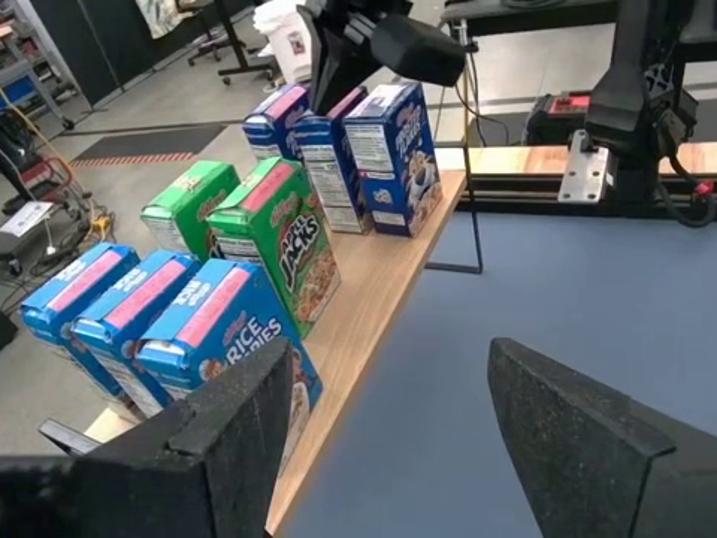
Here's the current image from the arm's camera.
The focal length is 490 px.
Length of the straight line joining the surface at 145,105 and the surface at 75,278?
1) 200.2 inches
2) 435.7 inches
1)
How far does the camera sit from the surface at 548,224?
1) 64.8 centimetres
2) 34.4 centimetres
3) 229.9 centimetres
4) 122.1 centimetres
1)
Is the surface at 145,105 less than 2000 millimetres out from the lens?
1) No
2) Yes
1)
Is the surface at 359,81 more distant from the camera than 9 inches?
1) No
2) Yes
2)
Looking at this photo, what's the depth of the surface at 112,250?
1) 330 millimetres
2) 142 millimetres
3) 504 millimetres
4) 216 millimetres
1)
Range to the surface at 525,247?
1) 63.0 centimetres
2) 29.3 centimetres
1)
